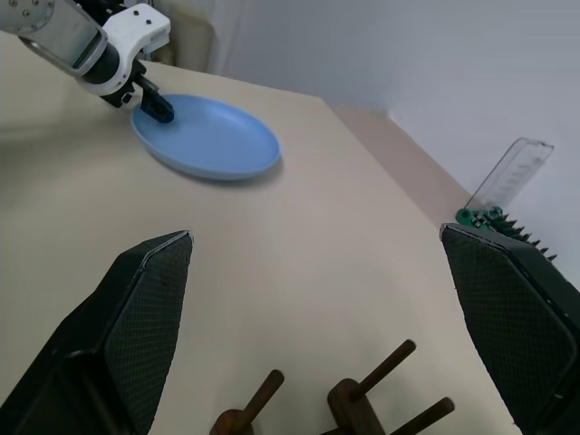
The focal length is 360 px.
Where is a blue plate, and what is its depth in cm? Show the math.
Pixel: (248, 151)
Opposite edges: (131, 119), (278, 156)
Span in the image = √((278 − 131)² + (156 − 119)²) = 152 px
Physical span ≈ 19.0 cm
Distance = focal length × physical span ÷ span in the image = 360 × 19.0 ÷ 152 = 45.0 cm
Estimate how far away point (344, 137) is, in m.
0.697
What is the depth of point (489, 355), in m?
0.079
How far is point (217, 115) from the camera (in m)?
0.535
